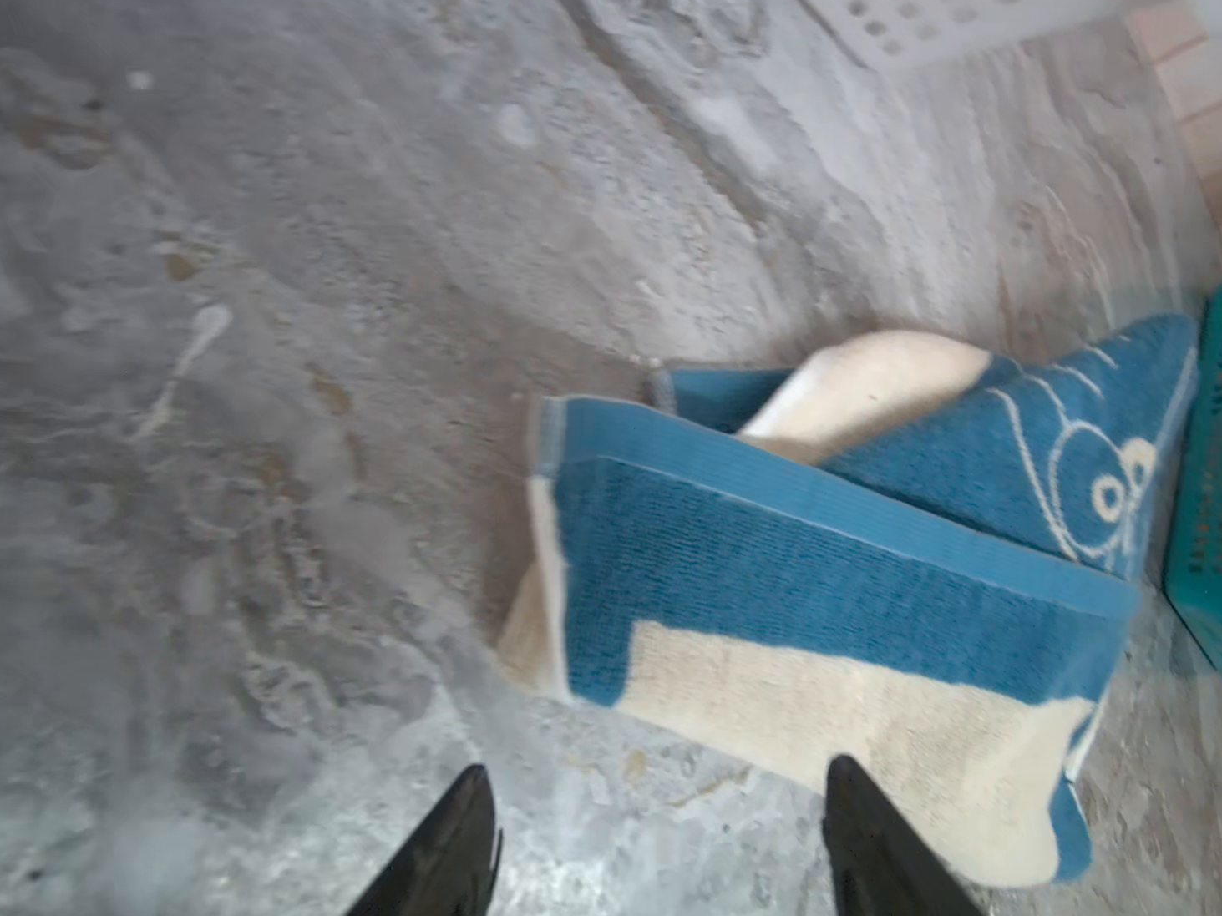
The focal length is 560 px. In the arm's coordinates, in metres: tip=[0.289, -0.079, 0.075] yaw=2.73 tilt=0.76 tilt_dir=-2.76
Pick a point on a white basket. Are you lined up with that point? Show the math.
White basket: at (911, 8)
Where the gripper would land, going straight down: (533, 699)
Error right in the picture ≈ 0.118 m
Error up in the picture ≈ 0.198 m
Picture right, in the arm's axes = (cos(yaw), sin(yaw)) = (cos(2.73), sin(2.73)) = (-0.916, 0.400)
Picture up, in the arm's axes = (-sin(yaw), cos(yaw)) = (-0.400, -0.916)
Move = error right × picture right + error up × picture up = 0.118 × (-0.916, 0.400) + 0.198 × (-0.400, -0.916) = (-0.187, -0.134) m
Target = tip + move = (0.289, -0.079) + (-0.187, -0.134) = (0.102, -0.213) m
Length of the move = √((-0.187)² + (-0.134)²) = 0.230 m
Lined up (within 0.02 m)? 0.230 ≥ 0.02, so no
